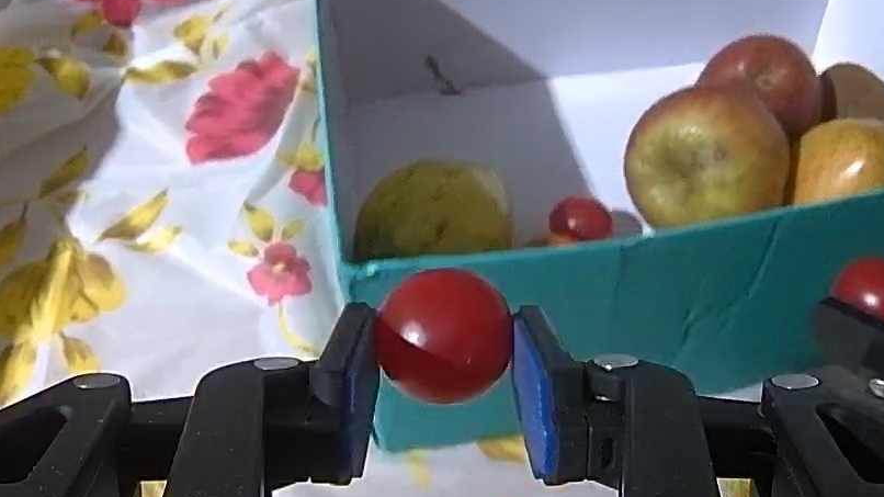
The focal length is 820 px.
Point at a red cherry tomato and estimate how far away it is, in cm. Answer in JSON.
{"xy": [445, 337], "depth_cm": 13.8}
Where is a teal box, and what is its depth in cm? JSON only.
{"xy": [512, 35], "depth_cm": 42.4}
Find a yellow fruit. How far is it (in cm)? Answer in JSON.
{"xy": [427, 209], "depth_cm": 30.1}
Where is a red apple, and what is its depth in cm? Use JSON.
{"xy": [780, 75], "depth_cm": 35.9}
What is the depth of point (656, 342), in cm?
25.7
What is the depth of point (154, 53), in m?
0.47
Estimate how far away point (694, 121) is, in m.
0.32
